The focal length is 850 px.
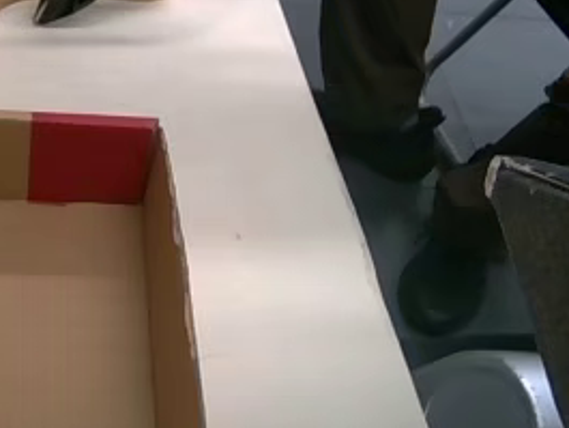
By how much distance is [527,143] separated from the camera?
40.41 inches

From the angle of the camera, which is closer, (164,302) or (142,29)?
(164,302)

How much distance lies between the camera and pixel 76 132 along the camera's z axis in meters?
0.321

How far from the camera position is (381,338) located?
1.135 feet

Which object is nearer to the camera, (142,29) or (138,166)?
(138,166)

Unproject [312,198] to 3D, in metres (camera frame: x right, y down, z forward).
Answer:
(0.012, -0.007, 0.381)

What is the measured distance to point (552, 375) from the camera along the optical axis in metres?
0.101

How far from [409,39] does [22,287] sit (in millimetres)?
852

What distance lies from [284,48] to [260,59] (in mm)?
17

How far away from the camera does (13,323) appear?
1.007ft

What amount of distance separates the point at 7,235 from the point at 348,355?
0.139 meters

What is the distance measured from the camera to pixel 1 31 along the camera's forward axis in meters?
0.401

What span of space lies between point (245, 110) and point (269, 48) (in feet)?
0.164

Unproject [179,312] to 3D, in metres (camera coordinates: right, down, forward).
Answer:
(-0.035, 0.033, 0.291)

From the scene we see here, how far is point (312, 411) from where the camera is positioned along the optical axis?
0.318 metres

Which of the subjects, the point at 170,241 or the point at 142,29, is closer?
the point at 170,241

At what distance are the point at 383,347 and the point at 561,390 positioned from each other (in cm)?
24.8

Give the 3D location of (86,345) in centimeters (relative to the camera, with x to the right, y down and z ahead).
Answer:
(-7.1, 4.8, 31.0)

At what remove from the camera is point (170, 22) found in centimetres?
43.4

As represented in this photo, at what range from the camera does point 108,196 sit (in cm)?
34.8

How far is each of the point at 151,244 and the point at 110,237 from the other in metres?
0.020
